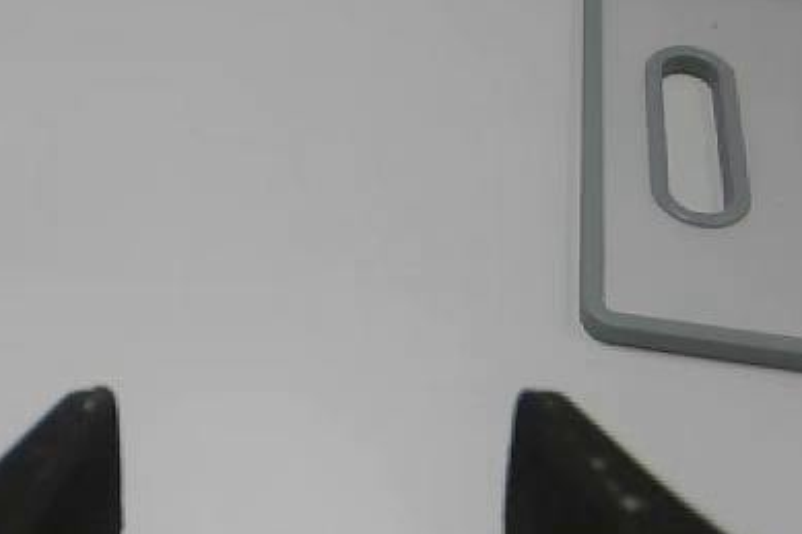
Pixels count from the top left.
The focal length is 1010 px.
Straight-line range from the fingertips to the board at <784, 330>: 13 in.
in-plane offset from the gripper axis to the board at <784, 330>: Right 7 in / down 4 in.
